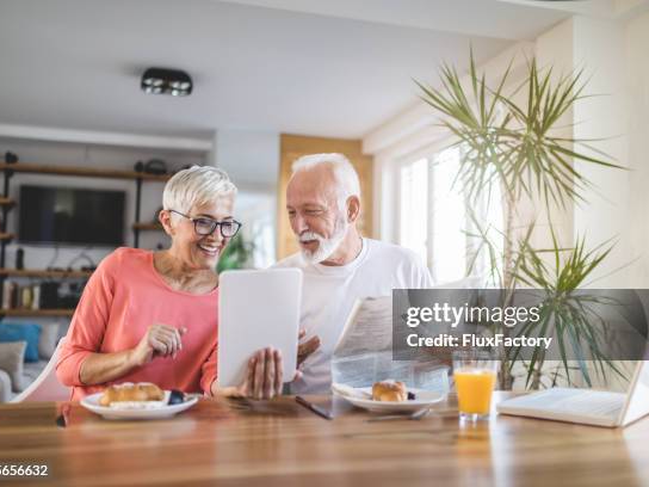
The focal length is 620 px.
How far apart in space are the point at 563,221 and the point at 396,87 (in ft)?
6.81

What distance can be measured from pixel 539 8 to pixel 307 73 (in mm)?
1895

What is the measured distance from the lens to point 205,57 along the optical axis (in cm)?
433

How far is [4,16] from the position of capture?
3.72 meters

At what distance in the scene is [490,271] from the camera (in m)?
2.80

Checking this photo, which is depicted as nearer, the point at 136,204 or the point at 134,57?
the point at 134,57

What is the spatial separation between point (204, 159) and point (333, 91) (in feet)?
9.42

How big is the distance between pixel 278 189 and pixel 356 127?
1.07m

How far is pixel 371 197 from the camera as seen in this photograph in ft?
22.2

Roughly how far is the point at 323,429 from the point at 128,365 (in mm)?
678

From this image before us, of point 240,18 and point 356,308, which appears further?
point 240,18

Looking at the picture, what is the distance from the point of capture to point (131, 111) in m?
5.76

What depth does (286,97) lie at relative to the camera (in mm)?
5232

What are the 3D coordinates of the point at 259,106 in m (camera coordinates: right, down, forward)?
(-0.58, -1.22, 5.53)

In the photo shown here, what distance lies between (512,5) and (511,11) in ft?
0.17

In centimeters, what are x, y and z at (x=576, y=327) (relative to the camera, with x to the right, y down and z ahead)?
(104, 35, 255)

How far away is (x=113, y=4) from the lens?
3.50 m

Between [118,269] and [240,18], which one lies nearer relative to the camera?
[118,269]

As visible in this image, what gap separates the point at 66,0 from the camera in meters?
3.49

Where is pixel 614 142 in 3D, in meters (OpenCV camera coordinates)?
(1.54, -0.53, 3.26)

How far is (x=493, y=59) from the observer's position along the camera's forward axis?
4.29 m

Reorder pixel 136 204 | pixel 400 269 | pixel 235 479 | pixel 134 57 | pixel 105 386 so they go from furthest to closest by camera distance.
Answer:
pixel 136 204 → pixel 134 57 → pixel 400 269 → pixel 105 386 → pixel 235 479

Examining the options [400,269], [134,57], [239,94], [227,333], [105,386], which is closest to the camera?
[227,333]
